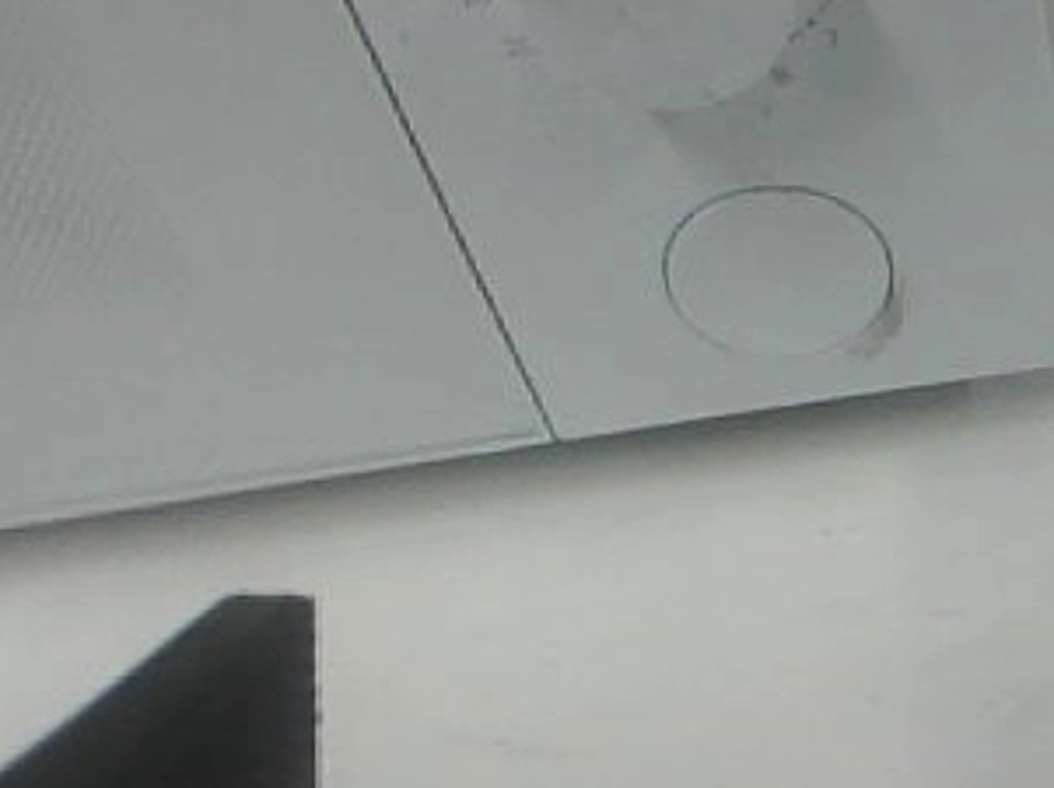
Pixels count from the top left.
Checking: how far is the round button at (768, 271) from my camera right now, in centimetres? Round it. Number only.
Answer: 25
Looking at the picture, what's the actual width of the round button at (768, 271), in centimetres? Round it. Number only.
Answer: 3
